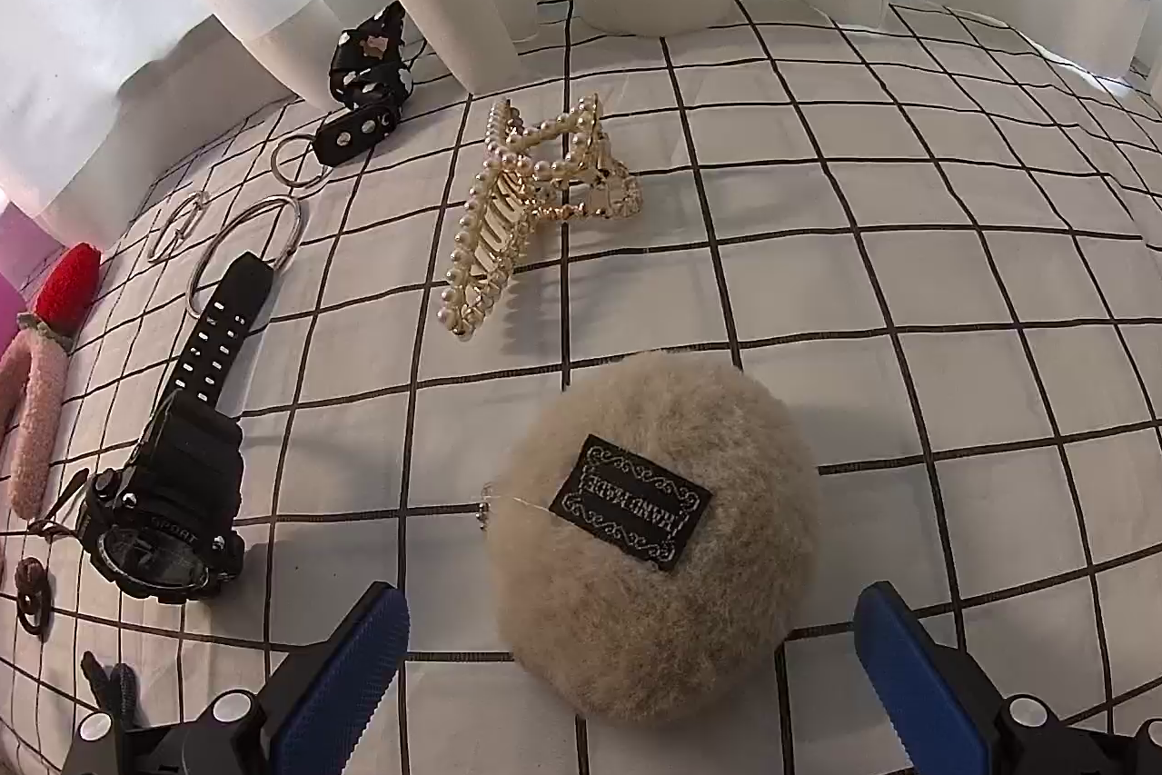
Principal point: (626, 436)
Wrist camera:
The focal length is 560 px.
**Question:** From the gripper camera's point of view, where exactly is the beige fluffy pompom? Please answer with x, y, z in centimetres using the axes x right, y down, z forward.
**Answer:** (0.4, 1.8, 9.4)

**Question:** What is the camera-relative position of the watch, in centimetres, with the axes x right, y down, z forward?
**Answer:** (-12.0, 1.0, 11.0)

